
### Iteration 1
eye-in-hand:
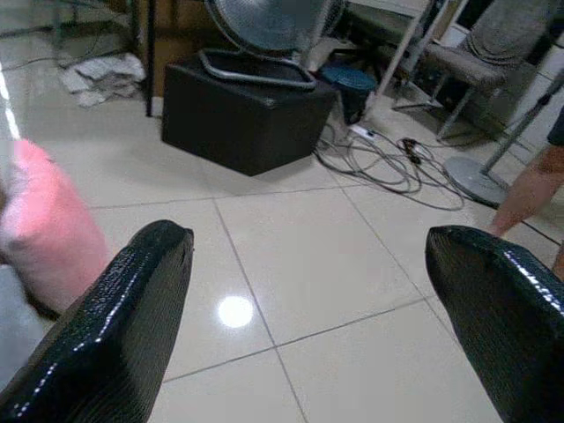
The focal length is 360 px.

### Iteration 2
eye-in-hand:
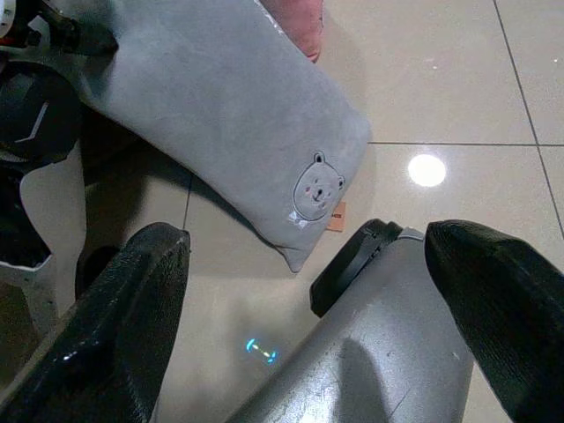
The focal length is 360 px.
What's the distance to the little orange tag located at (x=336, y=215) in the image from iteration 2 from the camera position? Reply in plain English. Relative to the camera, the little orange tag located at (x=336, y=215) in the image from iteration 2 sits at a depth of 0.562 meters.
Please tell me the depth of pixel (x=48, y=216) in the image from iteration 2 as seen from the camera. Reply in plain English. The distance between the lens and pixel (x=48, y=216) in the image from iteration 2 is 0.372 meters.
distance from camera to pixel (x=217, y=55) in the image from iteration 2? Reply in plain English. Measured from the camera, pixel (x=217, y=55) in the image from iteration 2 is 0.370 meters away.
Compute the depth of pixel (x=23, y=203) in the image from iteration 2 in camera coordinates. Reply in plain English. The z-distance from the camera to pixel (x=23, y=203) in the image from iteration 2 is 0.334 meters.
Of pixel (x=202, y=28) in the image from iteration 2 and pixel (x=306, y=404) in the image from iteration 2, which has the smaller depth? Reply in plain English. Of pixel (x=202, y=28) in the image from iteration 2 and pixel (x=306, y=404) in the image from iteration 2, the shallower in depth is pixel (x=306, y=404) in the image from iteration 2.
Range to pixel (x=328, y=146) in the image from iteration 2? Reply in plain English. Pixel (x=328, y=146) in the image from iteration 2 is at a depth of 0.481 meters.
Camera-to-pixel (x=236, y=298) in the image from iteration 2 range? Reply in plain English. Pixel (x=236, y=298) in the image from iteration 2 lies at roughly 0.535 meters from the camera.
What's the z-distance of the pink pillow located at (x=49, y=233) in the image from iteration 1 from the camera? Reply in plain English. The depth of the pink pillow located at (x=49, y=233) in the image from iteration 1 is 0.564 meters.
